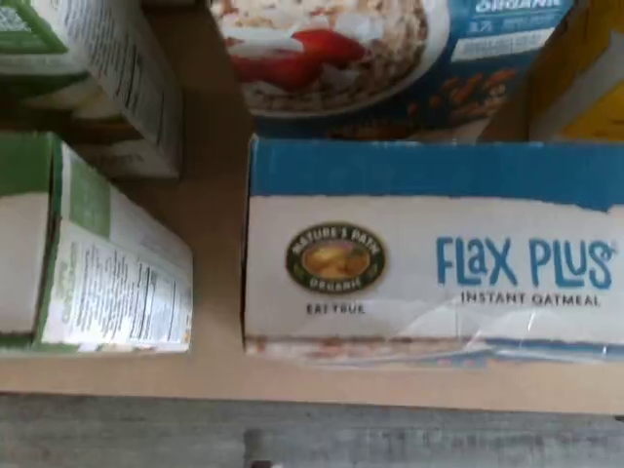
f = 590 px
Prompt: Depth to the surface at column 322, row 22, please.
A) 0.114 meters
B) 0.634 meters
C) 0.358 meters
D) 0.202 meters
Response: D

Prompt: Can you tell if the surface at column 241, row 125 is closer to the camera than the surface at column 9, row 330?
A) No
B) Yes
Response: A

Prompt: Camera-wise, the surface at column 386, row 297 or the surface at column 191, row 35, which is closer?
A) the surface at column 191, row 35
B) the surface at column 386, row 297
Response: B

